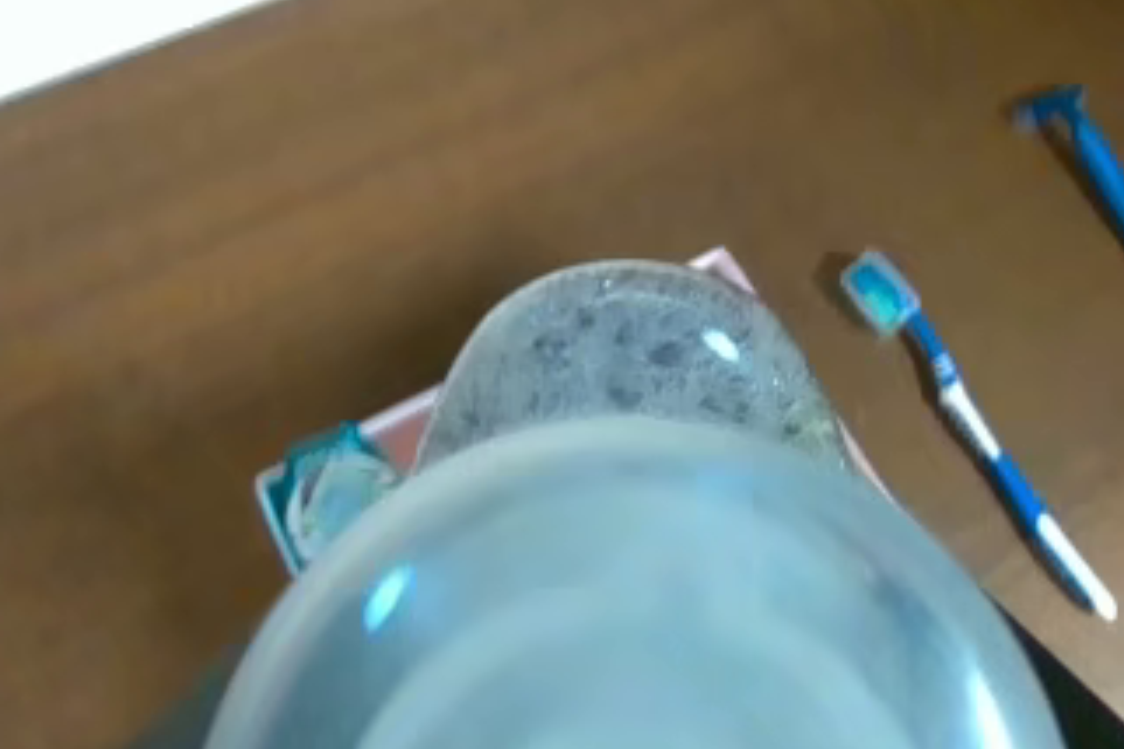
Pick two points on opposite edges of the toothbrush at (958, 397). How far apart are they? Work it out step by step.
Real size ≈ 18.8 cm
Endpoints: (855, 260), (1115, 604)
Apparent size = √((1115 - 855)² + (604 - 260)²) = 431 px
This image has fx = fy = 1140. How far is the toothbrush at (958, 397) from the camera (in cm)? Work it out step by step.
Depth = focal length × real size / apparent size = 1140 × 18.8 / 431 = 49.7 cm
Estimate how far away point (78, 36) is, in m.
0.535
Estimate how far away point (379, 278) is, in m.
0.520
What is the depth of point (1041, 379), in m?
0.541
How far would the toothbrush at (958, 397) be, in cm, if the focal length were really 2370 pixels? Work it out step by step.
Depth = focal length × real size / apparent size = 2370 × 18.8 / 431 = 103.4 cm
